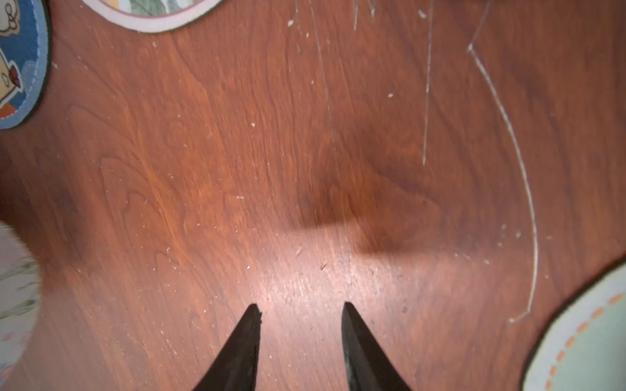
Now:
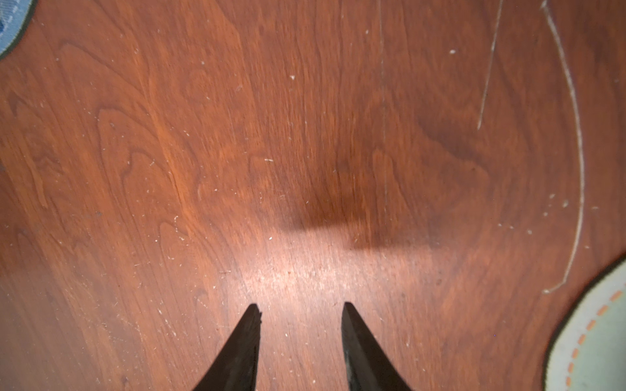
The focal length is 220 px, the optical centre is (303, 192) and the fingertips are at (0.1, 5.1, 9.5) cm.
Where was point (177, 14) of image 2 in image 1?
[155, 76]
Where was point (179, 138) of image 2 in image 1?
[165, 180]
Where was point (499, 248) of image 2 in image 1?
[458, 277]
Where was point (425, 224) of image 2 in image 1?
[385, 254]
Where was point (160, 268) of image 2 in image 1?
[158, 294]
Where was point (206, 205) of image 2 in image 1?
[192, 237]
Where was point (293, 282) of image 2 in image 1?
[272, 307]
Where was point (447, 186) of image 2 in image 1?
[401, 219]
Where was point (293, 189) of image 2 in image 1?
[263, 222]
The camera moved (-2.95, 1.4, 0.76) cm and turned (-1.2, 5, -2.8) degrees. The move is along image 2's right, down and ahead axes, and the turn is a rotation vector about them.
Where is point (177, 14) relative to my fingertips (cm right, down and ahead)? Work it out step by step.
In image 1: (155, 76)
Lens distortion: small
Without the rotation = (155, 76) rotated by (1.2, -5, 2.8) degrees = (130, 54)
Shift in x = 130 − 177 = -47 px
Pixels from centre = 130 − 303 = -173 px
Depth = (focal length × move right − pixels from centre × move ahead) ÷ shift = (220 × (-2.95) − (-173) × 0.76) ÷ (-47) = (-649 − (-131.48)) ÷ (-47) = -517.52 ÷ (-47) = 11.0 cm
Right of the camera ≈ -6.3 cm
Down from the camera ≈ -8.3 cm
Offset = (right, down, depth) − fingertips = (-6.3, -8.3, 11.0) − (0.1, 5.1, 9.5) = (-6.4, -13.4, 1.5) cm
Between the fingers? no
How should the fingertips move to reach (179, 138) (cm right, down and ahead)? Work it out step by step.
In image 1: (165, 180)
Lens distortion: small
Without the rotation = (165, 180) rotated by (1.2, -5, 2.8) degrees = (137, 167)
Shift in x = 137 − 179 = -42 px
Pixels from centre = 137 − 303 = -166 px
Depth = (focal length × move right − pixels from centre × move ahead) ÷ shift = (220 × (-2.95) − (-166) × 0.76) ÷ (-42) = (-649 − (-126.16)) ÷ (-42) = -522.84 ÷ (-42) = 12.4 cm
Right of the camera ≈ -6.9 cm
Down from the camera ≈ -2.9 cm
Offset = (right, down, depth) − fingertips = (-6.9, -2.9, 12.4) − (0.1, 5.1, 9.5) = (-7.0, -8.0, 2.9) cm
Between the fingers? no
